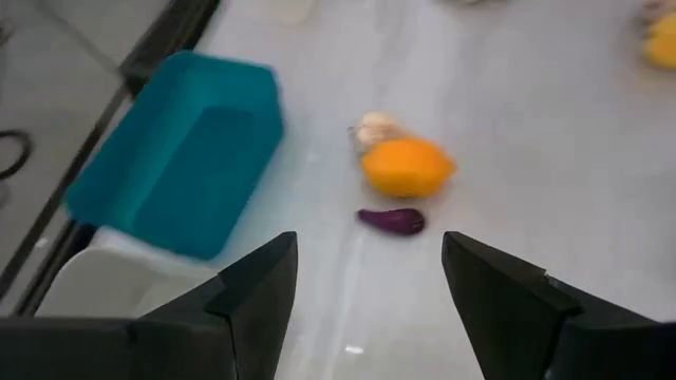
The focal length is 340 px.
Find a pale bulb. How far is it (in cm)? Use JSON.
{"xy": [372, 129], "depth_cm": 30.3}
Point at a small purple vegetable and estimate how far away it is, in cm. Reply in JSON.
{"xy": [391, 220], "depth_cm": 28.6}
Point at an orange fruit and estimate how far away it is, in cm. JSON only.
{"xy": [407, 167], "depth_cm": 27.3}
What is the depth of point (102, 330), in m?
0.035
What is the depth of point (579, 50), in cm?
34.9
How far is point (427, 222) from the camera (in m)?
0.295
